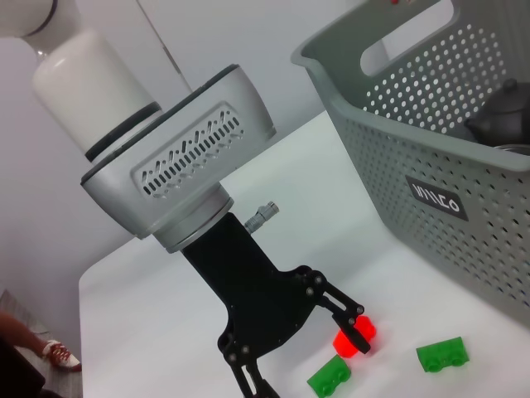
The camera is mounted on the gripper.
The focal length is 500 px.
Operator: In a mirror-image copy of this picture, where would the dark teapot be relative to the red block at (344, 348): right or left?
Options: left | right
Robot: left
Operator: If you crop this photo a little at a time from the top edge, which of the dark teapot or the green block at (444, 354) gets cut off first?
Options: the green block | the dark teapot
Robot: the dark teapot
Operator: Suppose the robot is aiming for the red block at (344, 348) but is positioned above the dark teapot by mistake. To fix this, should it move right or left?
Options: left | right
Robot: left
